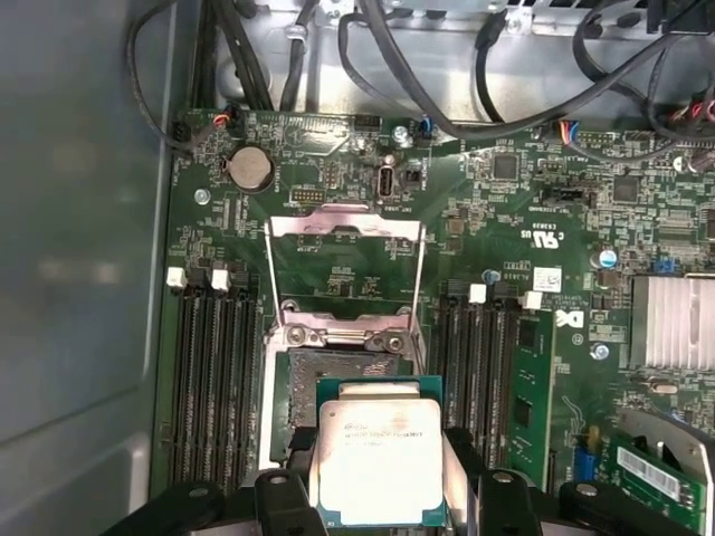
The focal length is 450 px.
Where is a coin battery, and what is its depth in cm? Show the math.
Location: (250, 168)
Edges: (232, 150), (268, 185)
Size in pixels = sqrt((268 - 232)^2 + (185 - 150)^2) = 50 px
Actual size ≈ 2.4 cm
Depth = focal length * actual size / size in pixels = 450 * 2.4 / 50 = 21.6 cm
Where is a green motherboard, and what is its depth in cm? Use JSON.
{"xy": [524, 225], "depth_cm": 21.2}
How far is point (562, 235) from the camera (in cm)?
21.1
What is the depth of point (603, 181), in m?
0.21
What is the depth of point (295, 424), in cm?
20.6
